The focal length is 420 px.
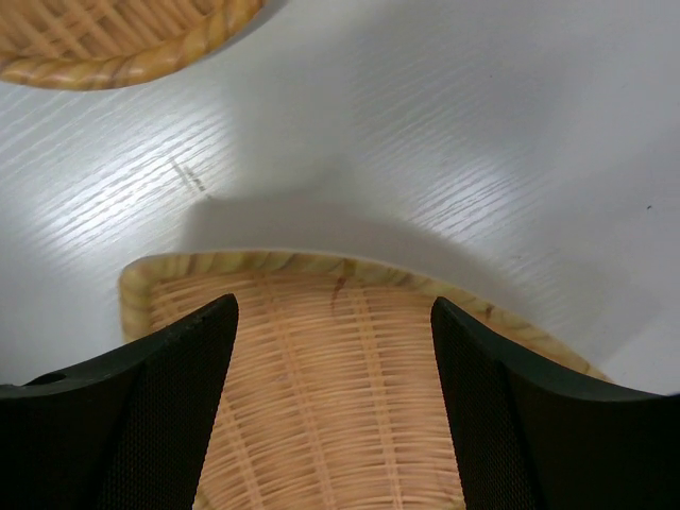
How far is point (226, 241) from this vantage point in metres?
0.183

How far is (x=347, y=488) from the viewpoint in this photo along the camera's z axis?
9.12 inches

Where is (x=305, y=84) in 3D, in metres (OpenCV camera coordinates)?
(-0.017, -0.064, 0.159)

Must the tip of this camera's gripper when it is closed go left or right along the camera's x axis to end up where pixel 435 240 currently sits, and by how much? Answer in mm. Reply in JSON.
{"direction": "right", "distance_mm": 45}

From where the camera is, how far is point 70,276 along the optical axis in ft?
0.596

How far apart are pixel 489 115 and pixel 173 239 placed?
0.144m

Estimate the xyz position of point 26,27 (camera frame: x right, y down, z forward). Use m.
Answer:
(-0.102, -0.071, 0.130)

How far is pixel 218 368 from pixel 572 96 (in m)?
0.173

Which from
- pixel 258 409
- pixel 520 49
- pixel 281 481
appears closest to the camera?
pixel 520 49

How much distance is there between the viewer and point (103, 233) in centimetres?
17.5

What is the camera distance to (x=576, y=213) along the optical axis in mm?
196

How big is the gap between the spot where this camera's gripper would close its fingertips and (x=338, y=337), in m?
0.045

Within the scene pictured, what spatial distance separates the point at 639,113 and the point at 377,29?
0.120 metres

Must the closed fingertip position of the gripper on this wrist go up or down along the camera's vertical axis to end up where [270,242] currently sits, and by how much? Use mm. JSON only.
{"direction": "up", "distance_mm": 23}

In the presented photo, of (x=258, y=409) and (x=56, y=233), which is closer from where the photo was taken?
(x=56, y=233)

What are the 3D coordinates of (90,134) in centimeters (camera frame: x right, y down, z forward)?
(-10.0, -4.5, 15.9)

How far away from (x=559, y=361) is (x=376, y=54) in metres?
0.142

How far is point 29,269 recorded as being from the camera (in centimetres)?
17.8

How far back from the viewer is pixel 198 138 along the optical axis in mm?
164

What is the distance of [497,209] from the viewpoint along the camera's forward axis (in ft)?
0.625

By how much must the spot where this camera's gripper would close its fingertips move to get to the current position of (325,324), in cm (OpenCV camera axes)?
(-0.5, 1.3, 3.6)

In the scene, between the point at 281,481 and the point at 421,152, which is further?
the point at 281,481

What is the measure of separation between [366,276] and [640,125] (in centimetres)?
14.0

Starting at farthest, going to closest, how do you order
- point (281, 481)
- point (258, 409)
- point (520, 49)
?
point (281, 481) → point (258, 409) → point (520, 49)

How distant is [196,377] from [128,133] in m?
0.104

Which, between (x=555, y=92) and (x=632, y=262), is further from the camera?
(x=632, y=262)

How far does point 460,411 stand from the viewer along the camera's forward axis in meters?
0.109
